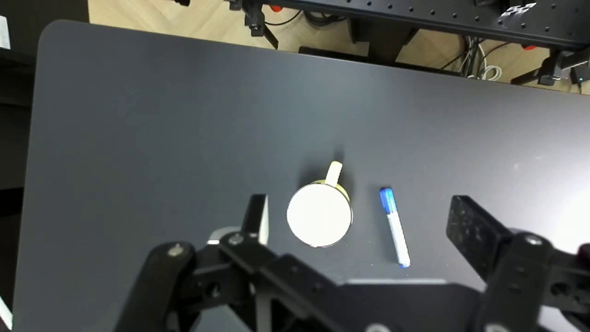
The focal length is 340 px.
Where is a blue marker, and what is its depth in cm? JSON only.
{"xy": [386, 192], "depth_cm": 54.1}
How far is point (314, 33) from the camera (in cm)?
129.6
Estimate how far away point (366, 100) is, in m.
0.55
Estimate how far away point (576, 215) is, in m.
0.51
